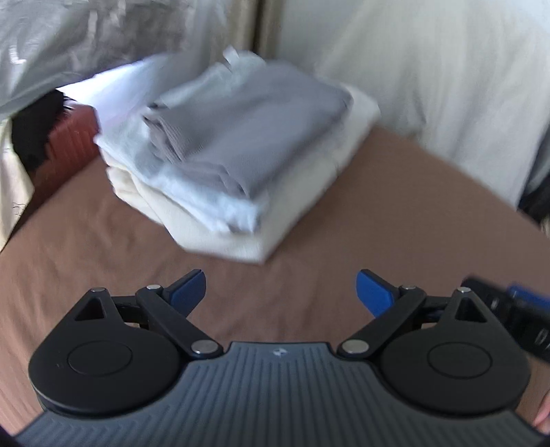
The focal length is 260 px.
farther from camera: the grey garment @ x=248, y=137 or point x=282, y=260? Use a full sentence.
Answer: Of the grey garment @ x=248, y=137 and point x=282, y=260, the camera is farther from point x=282, y=260.
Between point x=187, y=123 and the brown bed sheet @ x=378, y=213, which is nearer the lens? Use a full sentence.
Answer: Comparing the brown bed sheet @ x=378, y=213 with point x=187, y=123, the nearer to the camera is point x=187, y=123.
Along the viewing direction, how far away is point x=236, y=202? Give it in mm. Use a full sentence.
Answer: The estimated depth of point x=236, y=202 from the camera is 216mm.
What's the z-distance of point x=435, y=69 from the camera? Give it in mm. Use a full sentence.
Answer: In this image, the depth of point x=435, y=69 is roughly 513mm.
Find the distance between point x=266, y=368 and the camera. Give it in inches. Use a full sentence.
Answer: Seen from the camera, point x=266, y=368 lies at a depth of 2.2in.
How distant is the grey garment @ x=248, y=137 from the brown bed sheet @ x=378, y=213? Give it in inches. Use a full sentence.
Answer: The Euclidean distance from the brown bed sheet @ x=378, y=213 to the grey garment @ x=248, y=137 measures 9.0in.
